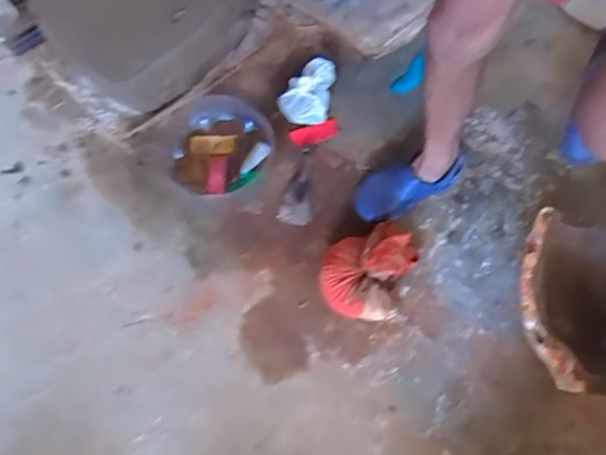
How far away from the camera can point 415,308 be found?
1.01m

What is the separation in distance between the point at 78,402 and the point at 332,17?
1.06 m

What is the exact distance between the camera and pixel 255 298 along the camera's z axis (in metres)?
1.02

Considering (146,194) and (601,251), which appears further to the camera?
(146,194)

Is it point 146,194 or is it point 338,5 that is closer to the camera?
point 146,194

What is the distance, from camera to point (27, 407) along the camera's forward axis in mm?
958

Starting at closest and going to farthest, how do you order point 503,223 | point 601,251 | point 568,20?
point 601,251 → point 503,223 → point 568,20

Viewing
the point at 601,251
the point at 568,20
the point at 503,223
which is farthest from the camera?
the point at 568,20

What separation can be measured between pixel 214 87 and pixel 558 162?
81.6 cm

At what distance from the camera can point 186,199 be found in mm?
1055

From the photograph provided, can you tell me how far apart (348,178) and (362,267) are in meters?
0.23

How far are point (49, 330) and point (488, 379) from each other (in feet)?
2.93

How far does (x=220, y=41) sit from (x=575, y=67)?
2.780 ft

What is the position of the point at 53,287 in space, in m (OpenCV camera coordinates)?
(-0.531, 0.127, 1.038)

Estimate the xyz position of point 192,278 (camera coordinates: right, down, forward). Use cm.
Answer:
(-23.7, 11.0, 105.2)

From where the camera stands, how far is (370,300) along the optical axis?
941 millimetres

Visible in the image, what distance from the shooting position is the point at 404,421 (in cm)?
93.8

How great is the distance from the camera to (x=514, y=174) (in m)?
1.10

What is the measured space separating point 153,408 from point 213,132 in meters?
0.59

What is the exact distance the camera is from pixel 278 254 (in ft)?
3.46

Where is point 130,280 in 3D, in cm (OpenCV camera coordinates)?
(-36.8, 11.4, 104.3)

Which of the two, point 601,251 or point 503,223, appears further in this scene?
point 503,223

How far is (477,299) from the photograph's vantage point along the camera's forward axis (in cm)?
101.3
